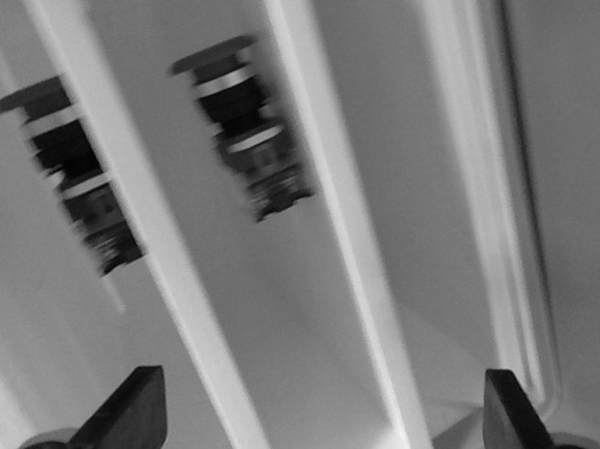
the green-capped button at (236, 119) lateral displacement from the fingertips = Left: 0.043 m.
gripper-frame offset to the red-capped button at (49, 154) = Left: 0.110 m / up: 0.074 m / forward: 0.051 m.
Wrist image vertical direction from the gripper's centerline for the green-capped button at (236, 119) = Up.
